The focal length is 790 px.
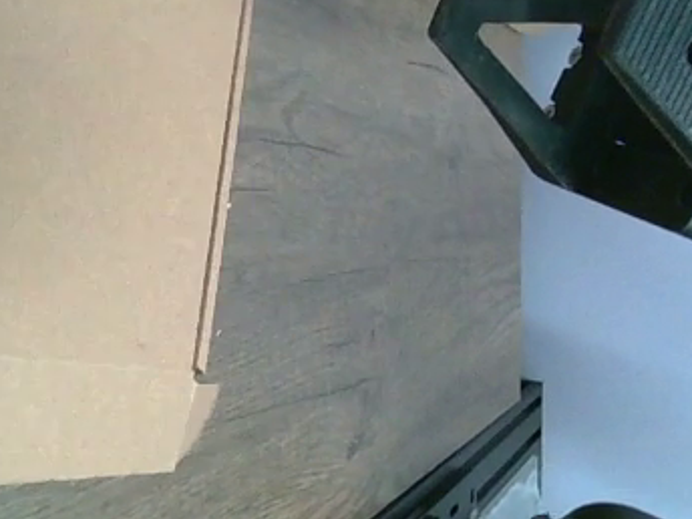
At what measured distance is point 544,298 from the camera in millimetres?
727

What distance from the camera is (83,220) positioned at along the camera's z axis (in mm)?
195

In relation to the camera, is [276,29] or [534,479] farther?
[534,479]

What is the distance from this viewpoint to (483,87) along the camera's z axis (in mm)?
248

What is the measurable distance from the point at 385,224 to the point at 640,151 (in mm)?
195

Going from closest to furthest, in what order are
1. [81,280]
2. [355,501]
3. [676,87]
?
[676,87], [81,280], [355,501]

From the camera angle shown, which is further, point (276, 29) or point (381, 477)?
point (381, 477)

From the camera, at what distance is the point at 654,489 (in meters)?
0.70

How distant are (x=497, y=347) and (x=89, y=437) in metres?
0.46

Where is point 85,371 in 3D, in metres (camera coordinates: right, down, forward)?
(-0.067, 0.029, 0.198)

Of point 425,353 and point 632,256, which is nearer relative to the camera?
point 425,353

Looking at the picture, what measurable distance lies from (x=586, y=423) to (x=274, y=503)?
45.8cm

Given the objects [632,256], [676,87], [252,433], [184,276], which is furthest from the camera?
[632,256]

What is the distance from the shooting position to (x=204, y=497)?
293mm

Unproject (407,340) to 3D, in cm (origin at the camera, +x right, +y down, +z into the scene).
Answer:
(3.5, 4.8, 46.4)

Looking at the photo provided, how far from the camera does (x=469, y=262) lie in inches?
22.06

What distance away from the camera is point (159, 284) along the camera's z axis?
22.2 cm

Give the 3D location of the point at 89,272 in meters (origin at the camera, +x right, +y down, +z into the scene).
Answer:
(-0.066, 0.003, 0.198)

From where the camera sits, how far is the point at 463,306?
550mm

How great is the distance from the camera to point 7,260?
17.4 centimetres

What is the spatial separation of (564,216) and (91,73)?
0.58 m

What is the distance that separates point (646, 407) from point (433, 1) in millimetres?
407

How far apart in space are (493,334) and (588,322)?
0.14m
